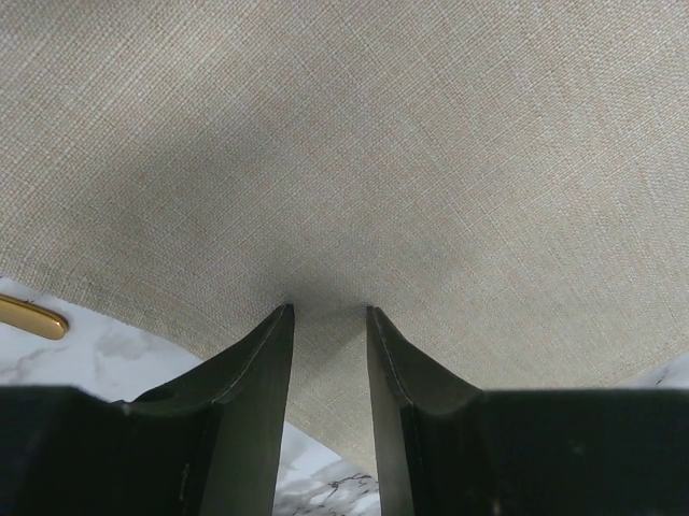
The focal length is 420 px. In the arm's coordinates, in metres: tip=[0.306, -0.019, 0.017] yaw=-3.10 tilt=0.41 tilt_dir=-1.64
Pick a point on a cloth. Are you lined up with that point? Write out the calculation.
Cloth: pixel (465, 167)
Going straight down, the gripper lands at: (329, 309)
Gap right in the picture ≈ 0.043 m
Gap up in the picture ≈ 0.052 m
Picture right, in the arm's axes = (cos(yaw), sin(yaw)) = (cos(-3.10), sin(-3.10)) = (-0.999, -0.042)
Picture up, in the arm's axes = (-sin(yaw), cos(yaw)) = (0.042, -0.999)
Move = gap right * picture right + gap up * picture up = 0.043 * (-0.999, -0.042) + 0.052 * (0.042, -0.999) = (-0.041, -0.054) m
Target = tip + move = (0.306, -0.019) + (-0.041, -0.054) = (0.265, -0.073) m
Distance to move = sqrt((-0.041)^2 + (-0.054)^2) = 0.068 m
Lined up (within 0.02 m)? 0.068 >= 0.02, so no
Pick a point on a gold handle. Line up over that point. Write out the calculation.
Gold handle: pixel (29, 317)
Going straight down, the gripper lands at: (329, 309)
Gap right in the picture ≈ -0.103 m
Gap up in the picture ≈ 0.002 m
Picture right, in the arm's axes = (cos(yaw), sin(yaw)) = (cos(-3.10), sin(-3.10)) = (-0.999, -0.042)
Picture up, in the arm's axes = (-sin(yaw), cos(yaw)) = (0.042, -0.999)
Move = gap right * picture right + gap up * picture up = -0.103 * (-0.999, -0.042) + 0.002 * (0.042, -0.999) = (0.103, 0.002) m
Target = tip + move = (0.306, -0.019) + (0.103, 0.002) = (0.409, -0.017) m
Distance to move = sqrt(0.103^2 + 0.002^2) = 0.103 m
Already lined up (within 0.02 m)? 0.103 >= 0.02, so no
